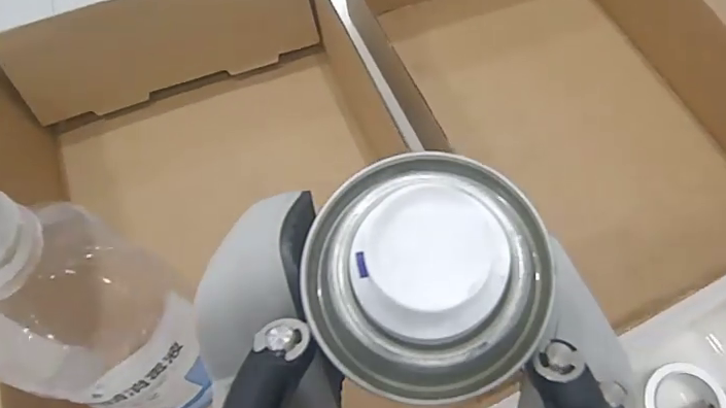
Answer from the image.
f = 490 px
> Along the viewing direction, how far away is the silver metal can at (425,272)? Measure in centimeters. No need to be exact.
9 cm
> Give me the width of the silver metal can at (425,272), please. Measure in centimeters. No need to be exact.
5 cm
